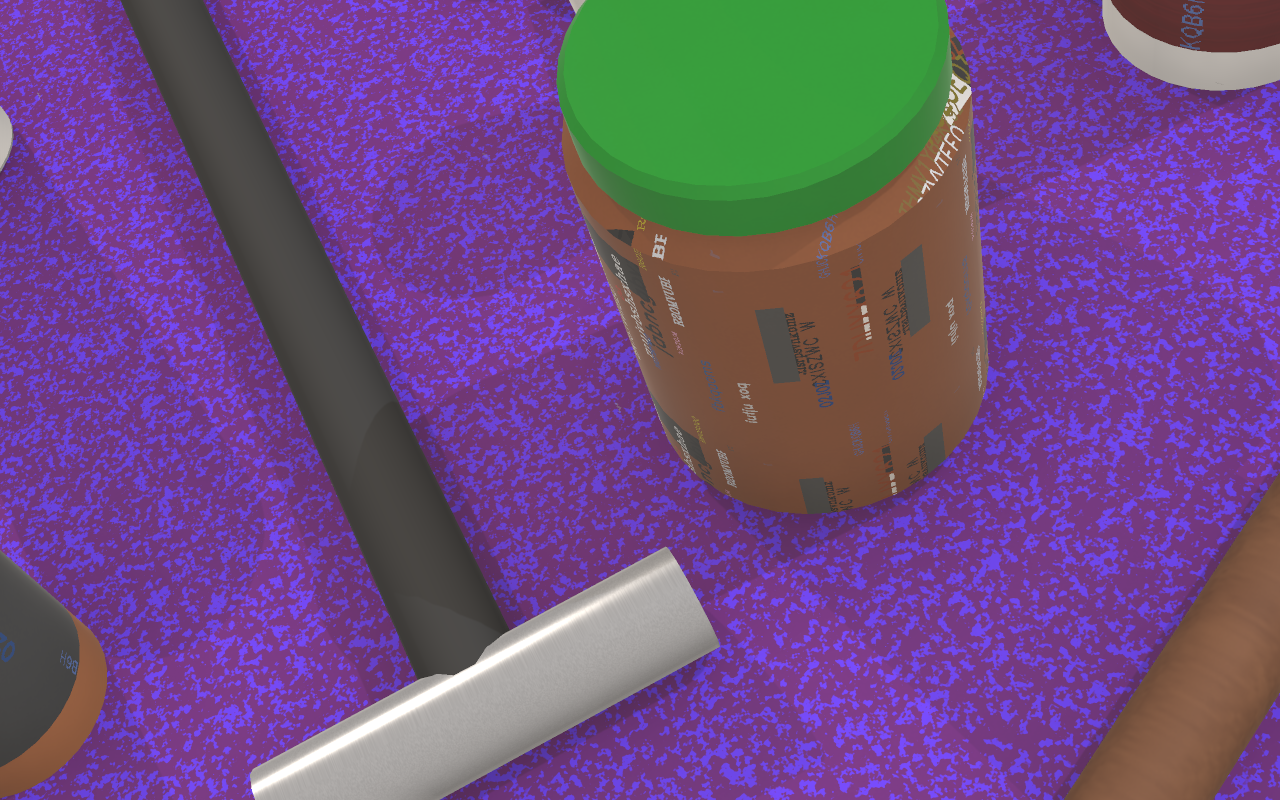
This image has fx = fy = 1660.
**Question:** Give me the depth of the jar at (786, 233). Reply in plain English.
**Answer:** Relative to the camera, the jar at (786, 233) sits at a depth of 32.5 cm.

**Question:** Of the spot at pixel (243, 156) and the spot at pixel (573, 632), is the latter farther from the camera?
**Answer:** no

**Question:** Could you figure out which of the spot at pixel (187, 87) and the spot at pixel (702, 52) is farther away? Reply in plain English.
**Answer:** Of the spot at pixel (187, 87) and the spot at pixel (702, 52), the one farther from the camera is the spot at pixel (187, 87).

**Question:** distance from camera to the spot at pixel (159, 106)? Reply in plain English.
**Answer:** Relative to the camera, the spot at pixel (159, 106) sits at a depth of 55.0 cm.

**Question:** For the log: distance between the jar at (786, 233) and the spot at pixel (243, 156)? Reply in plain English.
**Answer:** Taking depth into account, the jar at (786, 233) and the spot at pixel (243, 156) are 22.5 cm apart.

